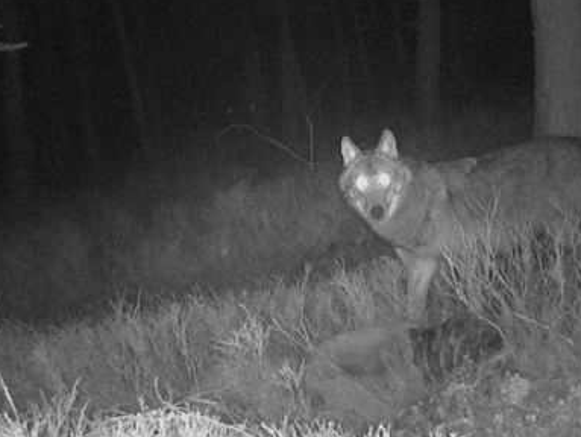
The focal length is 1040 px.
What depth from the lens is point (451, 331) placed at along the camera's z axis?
630 cm

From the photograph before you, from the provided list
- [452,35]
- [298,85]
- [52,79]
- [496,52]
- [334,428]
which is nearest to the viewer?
[334,428]

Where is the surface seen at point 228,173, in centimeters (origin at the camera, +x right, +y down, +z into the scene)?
(-101, -73, 1704)

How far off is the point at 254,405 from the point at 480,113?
11.9 metres

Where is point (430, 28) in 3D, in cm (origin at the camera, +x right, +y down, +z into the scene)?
(255, -348, 1889)

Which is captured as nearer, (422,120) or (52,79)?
(422,120)

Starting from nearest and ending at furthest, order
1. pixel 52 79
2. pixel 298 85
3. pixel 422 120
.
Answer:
1. pixel 422 120
2. pixel 298 85
3. pixel 52 79

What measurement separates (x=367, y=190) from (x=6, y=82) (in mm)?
17952

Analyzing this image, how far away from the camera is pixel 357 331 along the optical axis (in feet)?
21.7

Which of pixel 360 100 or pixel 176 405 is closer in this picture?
pixel 176 405

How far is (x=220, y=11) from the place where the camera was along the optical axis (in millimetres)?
39321

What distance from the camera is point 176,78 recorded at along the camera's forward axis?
44004mm

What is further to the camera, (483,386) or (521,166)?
(521,166)

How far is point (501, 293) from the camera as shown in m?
6.39

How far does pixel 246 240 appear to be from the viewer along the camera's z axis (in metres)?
13.4

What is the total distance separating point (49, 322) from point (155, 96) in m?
26.4

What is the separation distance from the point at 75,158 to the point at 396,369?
33.1 metres

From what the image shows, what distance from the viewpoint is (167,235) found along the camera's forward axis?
14.7 metres

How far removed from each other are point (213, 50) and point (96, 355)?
35.5 meters

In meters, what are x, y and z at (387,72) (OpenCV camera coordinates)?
(3.81, -5.75, 40.67)

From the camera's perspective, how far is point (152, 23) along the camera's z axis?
4210 centimetres

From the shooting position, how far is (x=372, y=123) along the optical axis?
20714mm

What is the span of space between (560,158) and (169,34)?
36902mm
